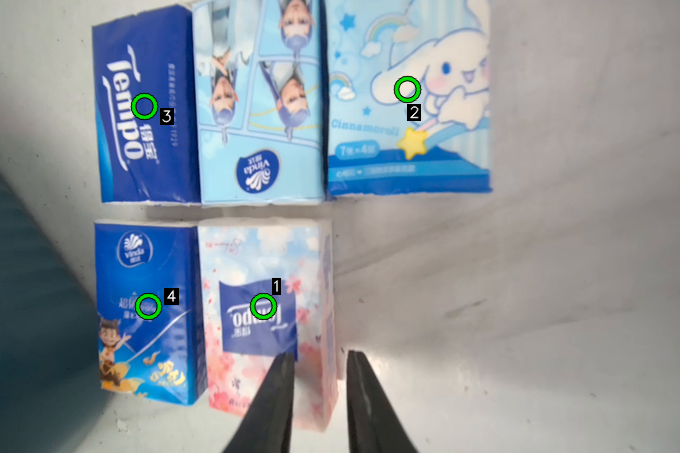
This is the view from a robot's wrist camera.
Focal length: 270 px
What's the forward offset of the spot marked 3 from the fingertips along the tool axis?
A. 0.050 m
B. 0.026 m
A.
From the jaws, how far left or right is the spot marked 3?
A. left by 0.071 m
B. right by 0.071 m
A.
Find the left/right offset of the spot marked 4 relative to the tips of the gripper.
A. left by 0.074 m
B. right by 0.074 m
A.
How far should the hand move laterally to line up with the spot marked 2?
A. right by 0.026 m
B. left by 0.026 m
A.
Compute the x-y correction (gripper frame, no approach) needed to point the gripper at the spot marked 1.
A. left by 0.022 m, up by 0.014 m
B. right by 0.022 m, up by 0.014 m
A.
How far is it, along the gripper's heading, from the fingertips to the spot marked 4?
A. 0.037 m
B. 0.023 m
B.
